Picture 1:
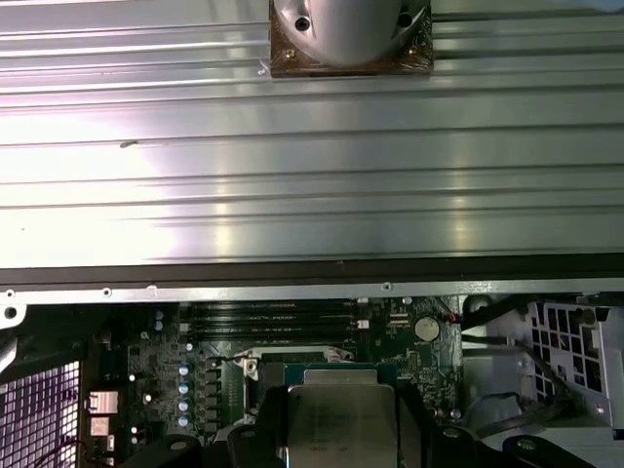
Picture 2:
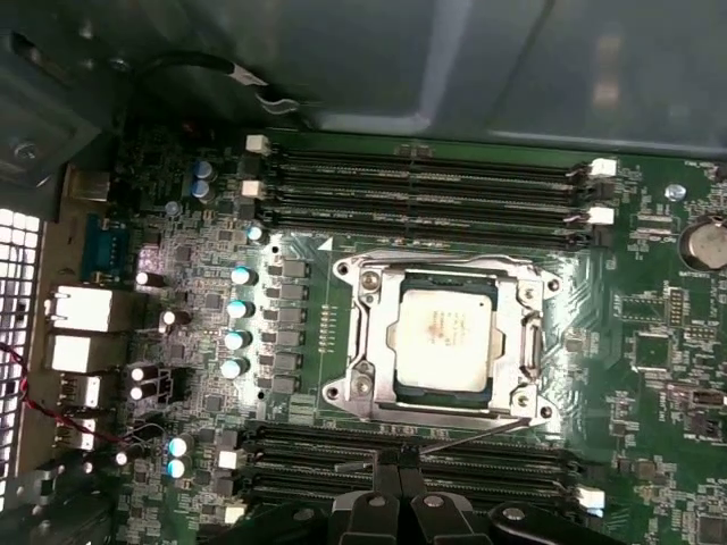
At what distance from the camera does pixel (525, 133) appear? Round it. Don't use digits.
twenty centimetres
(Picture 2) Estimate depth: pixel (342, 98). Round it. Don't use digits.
nineteen centimetres
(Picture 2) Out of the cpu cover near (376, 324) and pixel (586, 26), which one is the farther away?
the cpu cover near (376, 324)
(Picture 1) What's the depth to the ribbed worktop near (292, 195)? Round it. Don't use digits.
thirty-eight centimetres
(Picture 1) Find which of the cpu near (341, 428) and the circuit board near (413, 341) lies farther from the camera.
the circuit board
